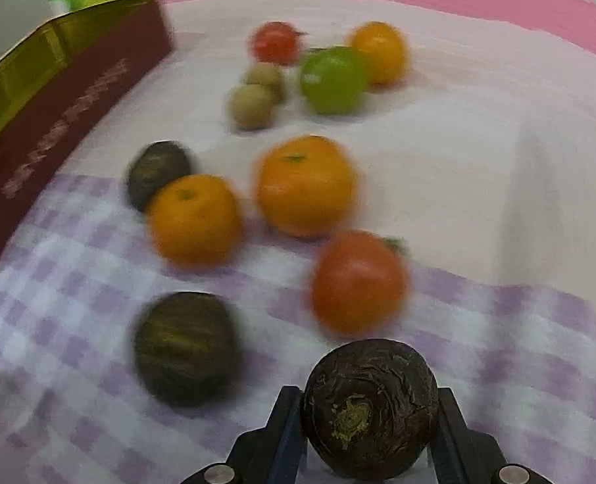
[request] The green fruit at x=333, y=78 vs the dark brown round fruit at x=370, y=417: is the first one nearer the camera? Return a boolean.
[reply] false
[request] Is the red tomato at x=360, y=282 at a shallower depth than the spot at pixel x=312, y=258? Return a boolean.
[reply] true
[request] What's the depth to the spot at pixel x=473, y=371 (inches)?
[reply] approx. 4.8 inches
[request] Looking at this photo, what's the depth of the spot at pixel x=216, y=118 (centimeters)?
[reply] approx. 22.2 centimeters
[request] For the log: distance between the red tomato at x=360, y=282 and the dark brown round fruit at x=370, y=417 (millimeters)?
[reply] approx. 41 millimeters
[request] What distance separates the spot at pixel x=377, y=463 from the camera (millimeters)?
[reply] approx. 93 millimeters
